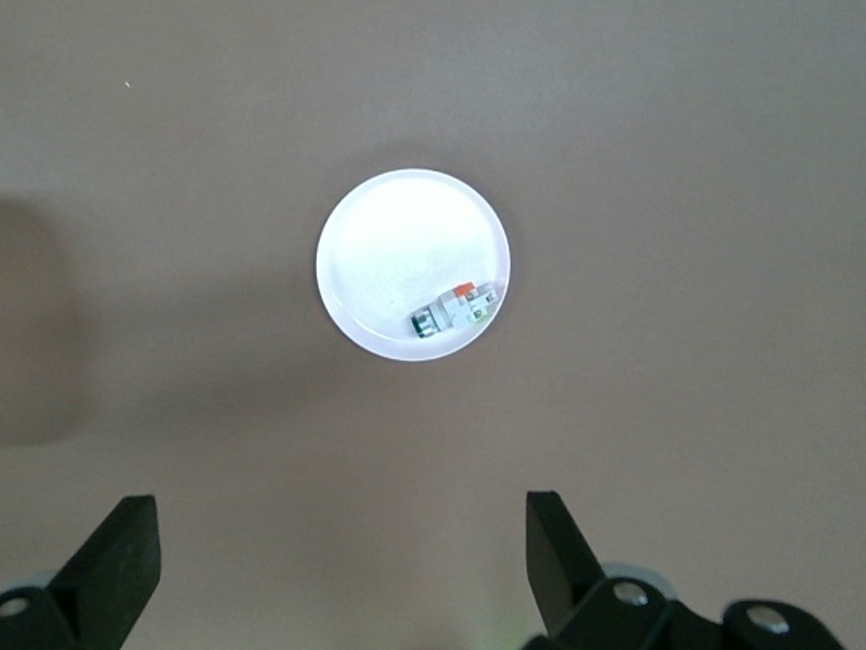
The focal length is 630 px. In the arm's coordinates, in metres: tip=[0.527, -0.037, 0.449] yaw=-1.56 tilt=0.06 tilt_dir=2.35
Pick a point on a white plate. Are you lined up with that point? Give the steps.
White plate: at (380, 251)
Going straight down, the gripper lands at: (387, 266)
Error right in the picture ≈ -0.007 m
Error up in the picture ≈ 0.015 m
Picture right, in the arm's axes = (cos(yaw), sin(yaw)) = (cos(-1.56), sin(-1.56)) = (0.011, -1.000)
Picture up, in the arm's axes = (-sin(yaw), cos(yaw)) = (1.000, 0.011)
Move = error right × picture right + error up × picture up = -0.007 × (0.011, -1.000) + 0.015 × (1.000, 0.011) = (0.015, 0.007) m
Goal = tip + move = (0.527, -0.037) + (0.015, 0.007) = (0.542, -0.030) m
Distance to move = √(0.015² + 0.007²) = 0.017 m
Lined up (within 0.02 m)? 0.017 < 0.02, so yes
